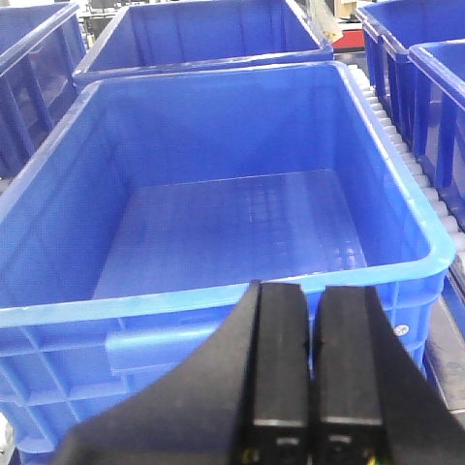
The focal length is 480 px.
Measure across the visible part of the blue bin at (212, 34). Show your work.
Real span ~ 34.3 cm
Edge pixels: (92, 48), (310, 24)
Apparent span = sqrt((310 - 92)**2 + (48 - 24)**2) = 219 px
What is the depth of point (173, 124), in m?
0.64
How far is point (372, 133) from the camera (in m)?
0.45
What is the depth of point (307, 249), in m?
0.55
